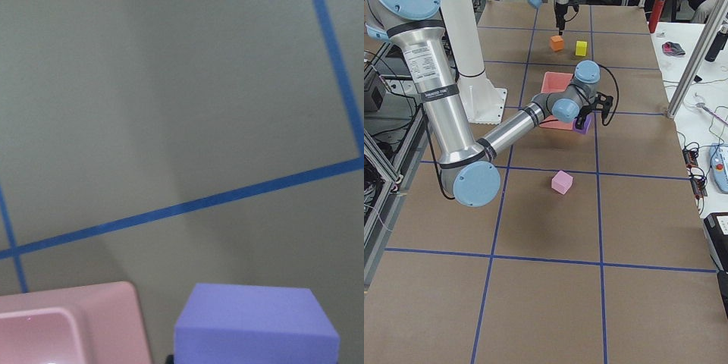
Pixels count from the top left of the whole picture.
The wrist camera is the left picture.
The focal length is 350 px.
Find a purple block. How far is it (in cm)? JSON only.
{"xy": [254, 321], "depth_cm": 12.6}
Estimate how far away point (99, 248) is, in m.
0.37
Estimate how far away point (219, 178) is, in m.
0.33
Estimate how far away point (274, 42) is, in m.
0.31
